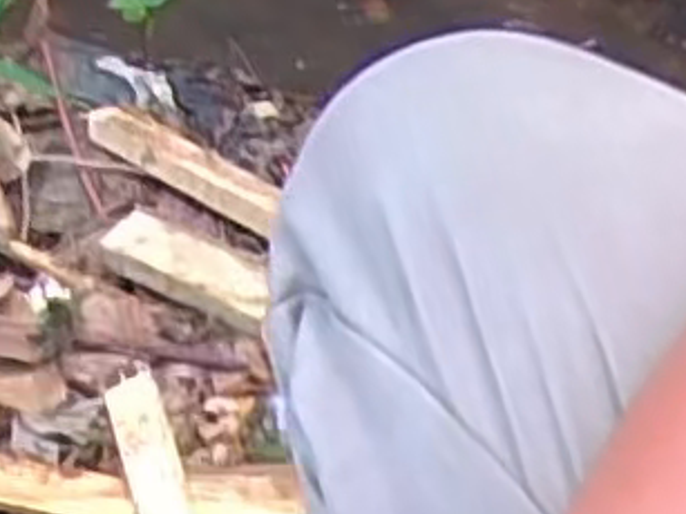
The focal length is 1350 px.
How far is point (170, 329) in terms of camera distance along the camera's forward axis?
46.45 inches

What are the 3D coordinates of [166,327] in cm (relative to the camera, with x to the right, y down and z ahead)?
(-15.4, 6.2, 118.1)

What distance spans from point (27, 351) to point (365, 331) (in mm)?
856

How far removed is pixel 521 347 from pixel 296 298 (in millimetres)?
70

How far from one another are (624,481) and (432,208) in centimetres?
9.4

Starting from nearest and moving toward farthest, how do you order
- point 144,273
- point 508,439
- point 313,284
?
point 508,439 → point 313,284 → point 144,273

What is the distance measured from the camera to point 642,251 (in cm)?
32.9

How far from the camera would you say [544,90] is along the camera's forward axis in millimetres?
353

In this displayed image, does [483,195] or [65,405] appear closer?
[483,195]

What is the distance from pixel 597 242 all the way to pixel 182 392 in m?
0.85

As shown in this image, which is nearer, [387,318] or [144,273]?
[387,318]

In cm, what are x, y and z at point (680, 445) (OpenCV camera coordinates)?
(6.7, 3.8, 26.4)

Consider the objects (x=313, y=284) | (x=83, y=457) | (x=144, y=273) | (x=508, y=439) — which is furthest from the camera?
(x=144, y=273)

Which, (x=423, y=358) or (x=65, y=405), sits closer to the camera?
(x=423, y=358)

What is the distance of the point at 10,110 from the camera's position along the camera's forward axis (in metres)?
1.37

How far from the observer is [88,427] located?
1.08 metres

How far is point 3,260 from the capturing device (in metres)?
1.26

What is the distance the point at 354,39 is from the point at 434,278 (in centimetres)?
155.6

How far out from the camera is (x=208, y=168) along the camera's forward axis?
132.0 cm

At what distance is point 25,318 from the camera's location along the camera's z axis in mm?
1176

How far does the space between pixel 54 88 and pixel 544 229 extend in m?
1.10

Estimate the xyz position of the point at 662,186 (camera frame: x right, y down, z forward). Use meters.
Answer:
(0.080, -0.018, 0.337)

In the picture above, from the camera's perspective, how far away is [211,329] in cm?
118.5
